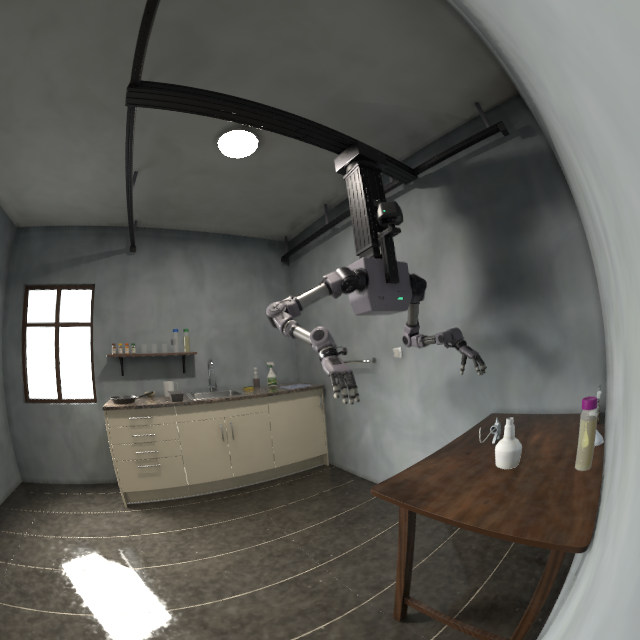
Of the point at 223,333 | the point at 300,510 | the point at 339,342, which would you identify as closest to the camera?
the point at 300,510

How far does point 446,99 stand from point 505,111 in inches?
16.20

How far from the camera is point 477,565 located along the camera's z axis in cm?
90.2

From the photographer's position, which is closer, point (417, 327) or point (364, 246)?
point (364, 246)

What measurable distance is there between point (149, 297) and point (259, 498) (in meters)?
2.211

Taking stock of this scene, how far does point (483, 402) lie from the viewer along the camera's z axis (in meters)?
1.458

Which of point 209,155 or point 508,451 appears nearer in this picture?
point 508,451

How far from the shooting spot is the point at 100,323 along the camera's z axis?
7.146ft

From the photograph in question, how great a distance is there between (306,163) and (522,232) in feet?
5.303

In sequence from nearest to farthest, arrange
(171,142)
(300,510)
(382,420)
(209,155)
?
(171,142), (209,155), (300,510), (382,420)

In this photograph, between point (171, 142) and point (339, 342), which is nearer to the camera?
point (171, 142)

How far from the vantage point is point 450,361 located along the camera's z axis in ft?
5.498

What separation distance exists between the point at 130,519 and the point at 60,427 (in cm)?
123.2

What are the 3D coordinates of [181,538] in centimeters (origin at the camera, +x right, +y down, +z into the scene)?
(-95.0, 149.9, 133.6)

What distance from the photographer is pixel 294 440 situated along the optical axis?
2573 millimetres

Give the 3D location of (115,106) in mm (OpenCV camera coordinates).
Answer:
(-1196, -1248, 974)

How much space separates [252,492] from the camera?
7.058 feet

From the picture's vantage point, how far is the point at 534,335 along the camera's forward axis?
1208 mm

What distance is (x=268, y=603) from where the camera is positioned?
33.25 inches

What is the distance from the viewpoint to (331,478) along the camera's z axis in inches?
94.75

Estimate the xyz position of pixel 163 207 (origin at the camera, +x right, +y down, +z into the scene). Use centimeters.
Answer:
(-150.2, -108.0, 224.4)

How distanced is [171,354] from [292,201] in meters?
1.863

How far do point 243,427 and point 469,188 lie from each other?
2.591 m
